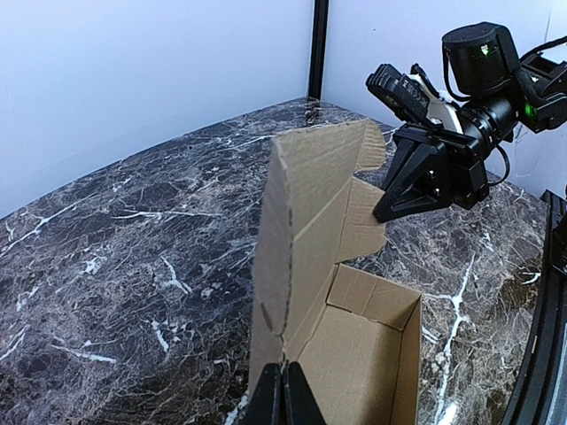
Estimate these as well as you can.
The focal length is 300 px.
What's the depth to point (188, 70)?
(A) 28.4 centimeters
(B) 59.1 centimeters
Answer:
B
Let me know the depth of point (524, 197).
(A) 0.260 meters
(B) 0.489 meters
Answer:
B
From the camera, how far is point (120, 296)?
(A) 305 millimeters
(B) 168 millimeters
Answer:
A
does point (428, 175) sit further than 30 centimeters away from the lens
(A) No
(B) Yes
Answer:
A
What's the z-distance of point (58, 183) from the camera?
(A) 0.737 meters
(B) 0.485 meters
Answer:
B
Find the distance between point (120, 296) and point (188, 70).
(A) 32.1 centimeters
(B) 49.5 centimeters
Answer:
B
